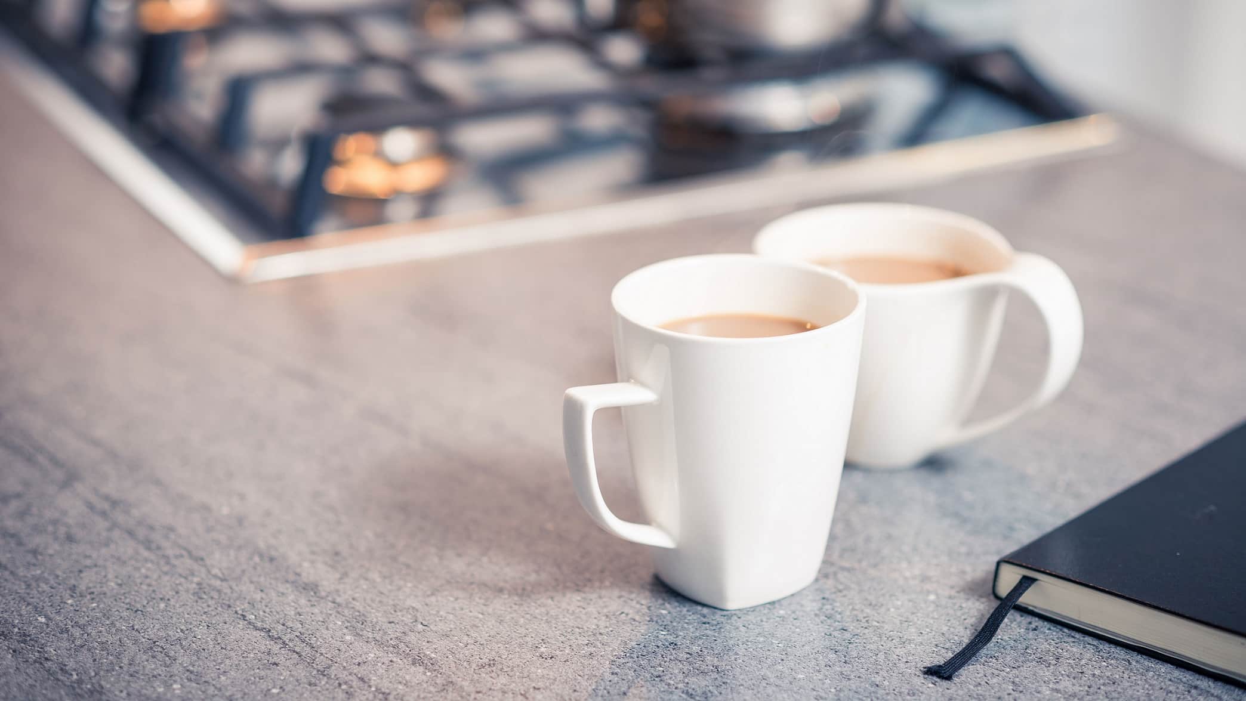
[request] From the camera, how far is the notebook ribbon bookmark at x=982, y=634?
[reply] The depth is 56.7 cm.
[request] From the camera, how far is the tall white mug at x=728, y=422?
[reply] The depth is 54.3 cm.
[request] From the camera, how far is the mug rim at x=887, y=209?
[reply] The depth is 67.1 cm.
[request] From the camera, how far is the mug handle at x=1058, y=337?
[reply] The depth is 60.7 cm.
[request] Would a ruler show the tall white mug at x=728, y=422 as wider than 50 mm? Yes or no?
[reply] Yes.
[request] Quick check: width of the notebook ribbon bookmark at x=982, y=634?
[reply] I'd put it at 0.5 cm.
